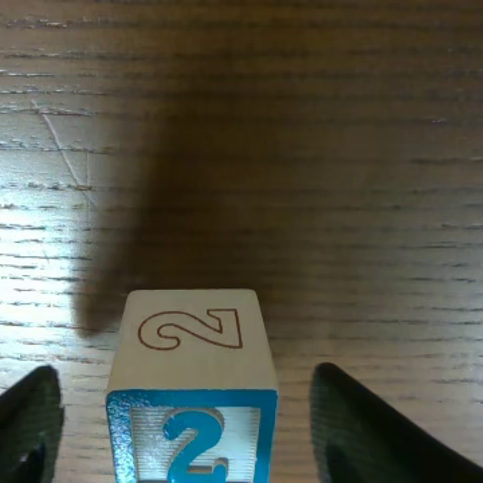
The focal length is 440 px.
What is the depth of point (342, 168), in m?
0.09
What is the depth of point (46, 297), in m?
0.10
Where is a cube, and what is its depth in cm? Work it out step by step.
Position in the image: (193, 389)
Edge pixels: (108, 386), (277, 386)
Span in pixels = 277 − 108 = 169 px
Physical span ≈ 2.8 cm
Depth = focal length × physical span / span in pixels = 440 × 2.8 / 169 = 7.3 cm
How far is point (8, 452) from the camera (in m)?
0.07
